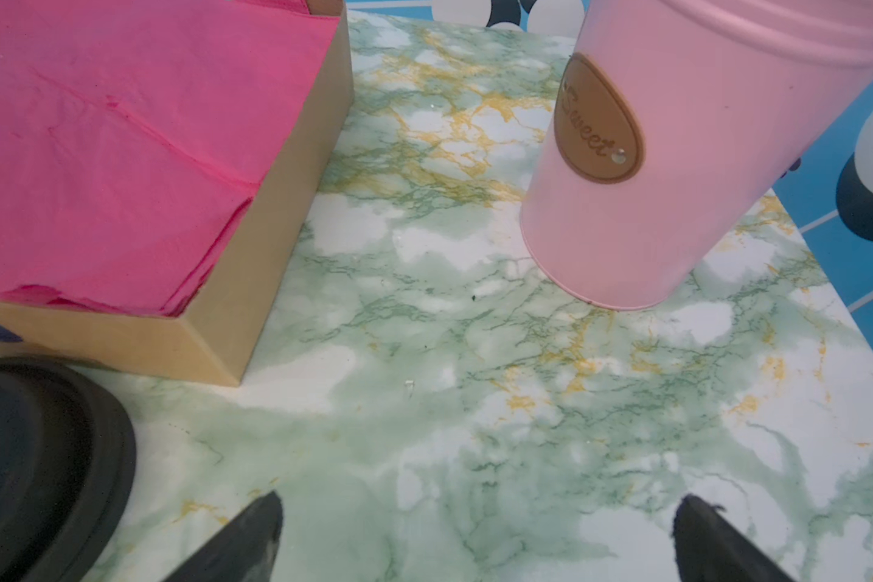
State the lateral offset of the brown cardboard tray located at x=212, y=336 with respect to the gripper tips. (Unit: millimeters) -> left 93 millimeters
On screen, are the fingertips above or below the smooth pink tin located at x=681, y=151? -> below
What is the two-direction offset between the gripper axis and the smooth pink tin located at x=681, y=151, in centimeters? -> right 8 centimeters / up 6 centimeters
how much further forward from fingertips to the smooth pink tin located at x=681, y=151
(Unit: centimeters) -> 10 centimeters
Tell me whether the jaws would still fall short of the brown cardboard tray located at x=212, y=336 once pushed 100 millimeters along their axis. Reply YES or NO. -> NO
